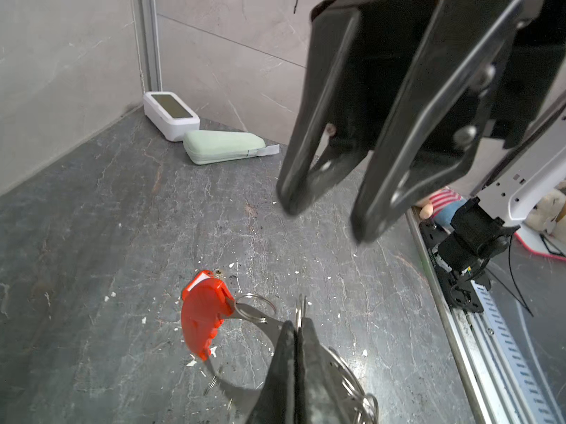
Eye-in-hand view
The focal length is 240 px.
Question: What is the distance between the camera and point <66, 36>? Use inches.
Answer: approx. 16.1 inches

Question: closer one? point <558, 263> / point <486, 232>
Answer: point <486, 232>

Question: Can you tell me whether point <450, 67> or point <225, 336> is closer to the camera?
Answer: point <450, 67>

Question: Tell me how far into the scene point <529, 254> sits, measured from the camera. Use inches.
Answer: approx. 23.0 inches

